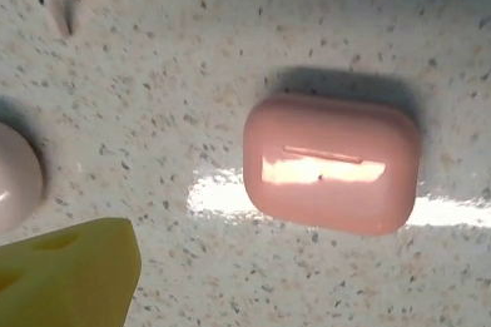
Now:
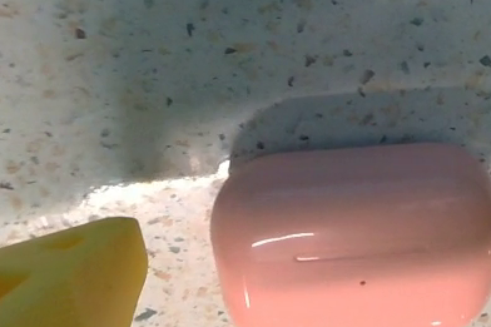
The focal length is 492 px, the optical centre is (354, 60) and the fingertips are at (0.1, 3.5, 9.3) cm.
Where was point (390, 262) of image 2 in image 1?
[338, 165]
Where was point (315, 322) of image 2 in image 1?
[288, 197]
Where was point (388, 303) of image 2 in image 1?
[333, 197]
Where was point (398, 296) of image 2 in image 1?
[340, 194]
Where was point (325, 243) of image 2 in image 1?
[302, 144]
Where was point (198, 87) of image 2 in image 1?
[259, 46]
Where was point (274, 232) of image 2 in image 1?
[275, 130]
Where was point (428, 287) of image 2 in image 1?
[360, 194]
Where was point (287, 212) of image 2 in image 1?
[286, 122]
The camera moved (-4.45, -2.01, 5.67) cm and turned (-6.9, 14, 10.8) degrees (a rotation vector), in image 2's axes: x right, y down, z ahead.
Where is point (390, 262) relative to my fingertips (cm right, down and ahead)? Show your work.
Match in image 1: (338, 165)
Lens distortion: small
Corrected for the turn = (338, 165) rotated by (6.9, -14, -10.8) degrees = (231, 119)
Disparity in x = 231 - 390 = -159 px
Pixels from centre = 231 - 354 = -123 px
Depth = (focal length · move right - pixels from centre · move ahead) / disparity = (492 · (-4.45) - (-123) · 5.67) / (-159) = (-2189.4 - (-697.41)) / (-159) = -1491.99 / (-159) = 9.4 cm
Right of the camera = (x - centre x) · depth / focal length = (390 - 354) · 9.4 / 492 = 0.7 cm
Down from the camera = (y - centre y) · depth / focal length = (262 - 60) · 9.4 / 492 = 3.9 cm
From the fingertips = (right, down, depth) - fingertips = (0.7, 3.9, 9.4) - (0.1, 3.5, 9.3) = (0.6, 0.4, 0.1) cm
Would closing now pinch that exact spot? yes
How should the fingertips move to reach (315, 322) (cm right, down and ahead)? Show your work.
Match in image 1: (288, 197)
Lens distortion: small
Corrected for the turn = (288, 197) rotated by (6.9, -14, -10.8) degrees = (186, 163)
Disparity in y = 163 - 322 = -159 px
Pixels from centre = 163 - 60 = 103 px
Depth = (focal length · move down - pixels from centre · move ahead) / disparity = (492 · (-2.01) - 103 · 5.67) / (-159) = (-988.92 - 584.01) / (-159) = -1572.93 / (-159) = 9.9 cm
Right of the camera = (x - centre x) · depth / focal length = (315 - 354) · 9.9 / 492 = -0.8 cm
Down from the camera = (y - centre y) · depth / focal length = (322 - 60) · 9.9 / 492 = 5.3 cm
From the fingertips = (right, down, depth) - fingertips = (-0.8, 5.3, 9.9) - (0.1, 3.5, 9.3) = (-0.9, 1.8, 0.6) cm
Would closing now pinch that exact spot? no
